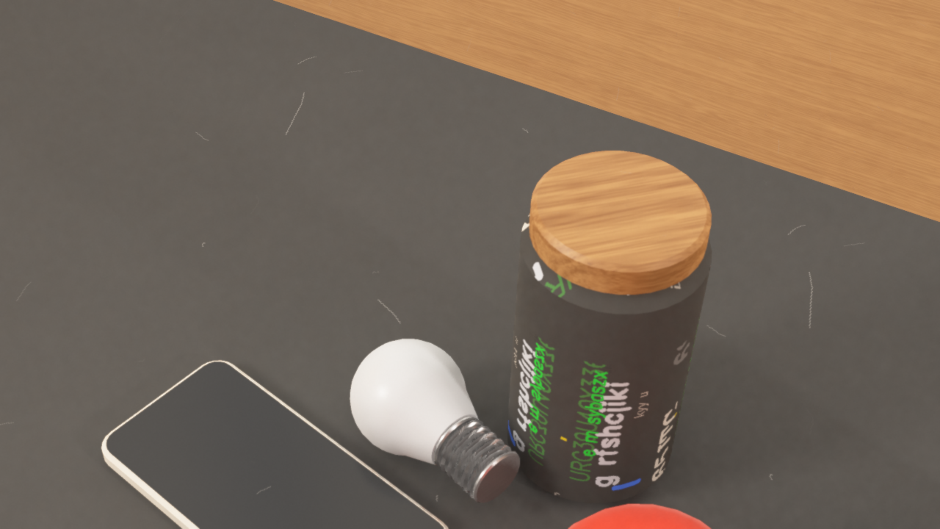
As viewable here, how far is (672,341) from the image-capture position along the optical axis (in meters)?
0.50

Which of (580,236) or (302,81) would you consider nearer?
(580,236)

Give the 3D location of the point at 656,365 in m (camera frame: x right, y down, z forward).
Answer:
(0.069, 0.037, 0.501)

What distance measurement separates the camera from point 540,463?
0.55 m

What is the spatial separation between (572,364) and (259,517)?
0.14 metres

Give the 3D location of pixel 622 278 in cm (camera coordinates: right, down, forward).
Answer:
(5.3, 0.5, 46.8)

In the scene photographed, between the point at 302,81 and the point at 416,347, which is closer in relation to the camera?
the point at 416,347

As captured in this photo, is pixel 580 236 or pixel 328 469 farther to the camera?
pixel 328 469

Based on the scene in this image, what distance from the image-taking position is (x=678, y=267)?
0.47 metres

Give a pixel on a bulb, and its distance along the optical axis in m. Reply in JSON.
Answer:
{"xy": [429, 416], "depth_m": 0.543}

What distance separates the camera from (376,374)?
55.1cm

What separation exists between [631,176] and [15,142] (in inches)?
14.79

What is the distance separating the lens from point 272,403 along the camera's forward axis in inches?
23.05

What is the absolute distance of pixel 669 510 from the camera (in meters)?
0.48

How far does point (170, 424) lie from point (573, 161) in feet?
0.69

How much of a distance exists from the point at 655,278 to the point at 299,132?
1.033ft

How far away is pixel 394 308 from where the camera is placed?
2.099ft

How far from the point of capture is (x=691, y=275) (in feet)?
1.59
